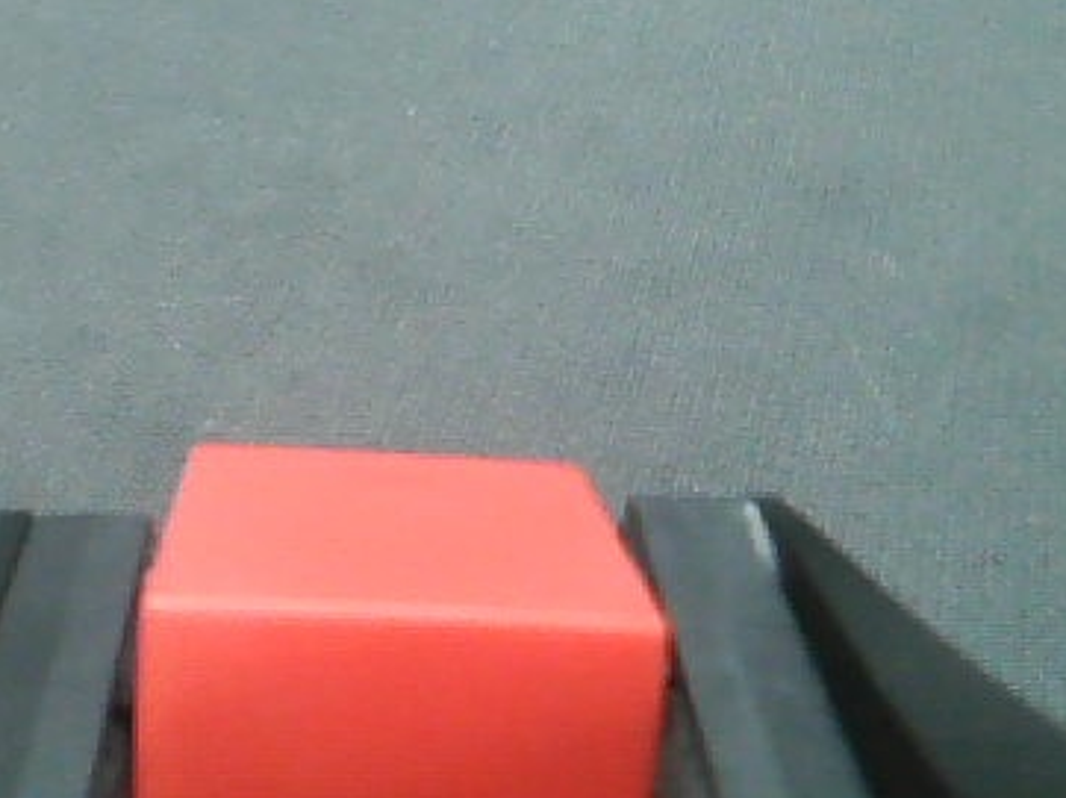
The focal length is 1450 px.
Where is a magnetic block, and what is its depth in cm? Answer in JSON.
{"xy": [401, 661], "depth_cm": 9.3}
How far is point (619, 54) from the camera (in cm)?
52.1
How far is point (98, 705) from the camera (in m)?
0.09
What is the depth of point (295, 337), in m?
0.42
